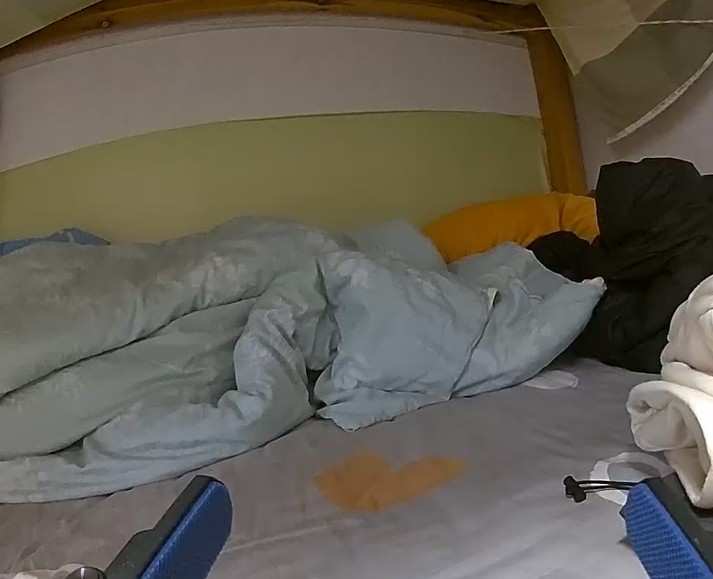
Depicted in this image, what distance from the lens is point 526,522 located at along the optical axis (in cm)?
24.9

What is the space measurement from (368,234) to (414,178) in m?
0.36

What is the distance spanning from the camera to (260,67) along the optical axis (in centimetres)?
103.8

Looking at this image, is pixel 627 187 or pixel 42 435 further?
pixel 627 187

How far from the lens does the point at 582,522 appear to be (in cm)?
23.0

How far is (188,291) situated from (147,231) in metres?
0.43

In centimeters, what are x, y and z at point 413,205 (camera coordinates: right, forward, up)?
(13.5, 111.5, 20.6)

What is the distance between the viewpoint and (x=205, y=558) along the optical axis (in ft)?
0.28

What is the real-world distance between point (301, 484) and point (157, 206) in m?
0.79

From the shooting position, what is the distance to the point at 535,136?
1229mm

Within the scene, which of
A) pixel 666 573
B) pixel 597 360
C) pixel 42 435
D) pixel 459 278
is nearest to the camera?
pixel 666 573

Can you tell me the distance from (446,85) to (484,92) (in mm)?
117

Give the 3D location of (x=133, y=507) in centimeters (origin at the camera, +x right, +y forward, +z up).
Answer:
(-22.0, 37.0, -19.6)

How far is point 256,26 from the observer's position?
3.396ft

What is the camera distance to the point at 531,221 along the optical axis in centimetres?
96.8

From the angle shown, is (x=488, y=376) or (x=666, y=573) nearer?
(x=666, y=573)

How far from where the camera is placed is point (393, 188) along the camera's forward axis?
110.6 centimetres
